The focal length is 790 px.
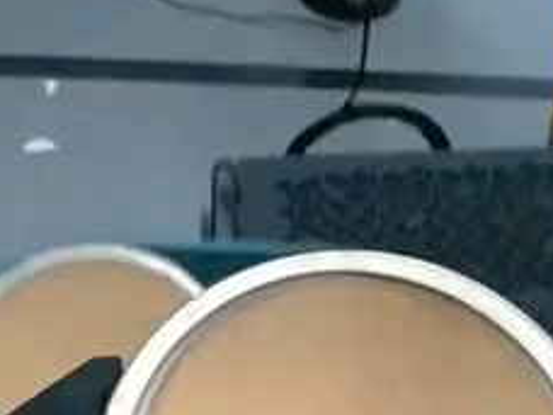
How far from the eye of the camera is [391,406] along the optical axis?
3.46 inches

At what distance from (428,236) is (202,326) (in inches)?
23.79

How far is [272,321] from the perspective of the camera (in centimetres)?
9.2

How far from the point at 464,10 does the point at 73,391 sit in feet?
6.149

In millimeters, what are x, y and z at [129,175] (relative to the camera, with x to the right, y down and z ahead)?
(-274, -57, 1466)

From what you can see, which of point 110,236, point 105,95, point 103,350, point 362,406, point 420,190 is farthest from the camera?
point 105,95

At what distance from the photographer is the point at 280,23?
178.1 cm

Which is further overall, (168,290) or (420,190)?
(420,190)

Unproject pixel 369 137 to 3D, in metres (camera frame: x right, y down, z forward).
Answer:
(0.154, -0.114, 1.306)

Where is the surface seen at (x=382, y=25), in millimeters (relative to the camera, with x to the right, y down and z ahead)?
(236, -406, 1792)

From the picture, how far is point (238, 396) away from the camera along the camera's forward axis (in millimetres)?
88

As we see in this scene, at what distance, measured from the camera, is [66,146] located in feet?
4.948

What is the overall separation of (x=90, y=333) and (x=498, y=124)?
5.020ft

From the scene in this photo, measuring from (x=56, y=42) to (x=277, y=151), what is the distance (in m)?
0.562

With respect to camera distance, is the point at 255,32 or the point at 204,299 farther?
the point at 255,32

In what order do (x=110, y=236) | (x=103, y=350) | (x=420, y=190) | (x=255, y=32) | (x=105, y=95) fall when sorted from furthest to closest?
(x=255, y=32) > (x=105, y=95) > (x=110, y=236) > (x=420, y=190) > (x=103, y=350)

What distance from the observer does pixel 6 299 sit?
0.165 m

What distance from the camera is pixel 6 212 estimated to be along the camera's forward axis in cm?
139.7

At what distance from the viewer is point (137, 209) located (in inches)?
55.76

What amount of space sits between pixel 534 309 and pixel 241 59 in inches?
57.70

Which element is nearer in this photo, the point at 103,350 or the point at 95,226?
the point at 103,350

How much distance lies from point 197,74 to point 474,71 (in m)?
0.592

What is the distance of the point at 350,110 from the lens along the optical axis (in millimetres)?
1170
